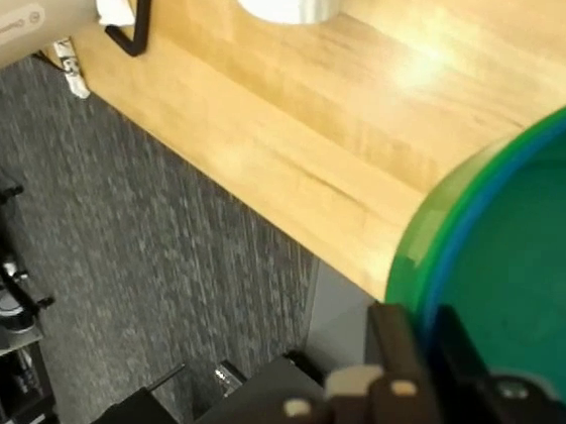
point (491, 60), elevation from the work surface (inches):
0
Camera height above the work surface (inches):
11
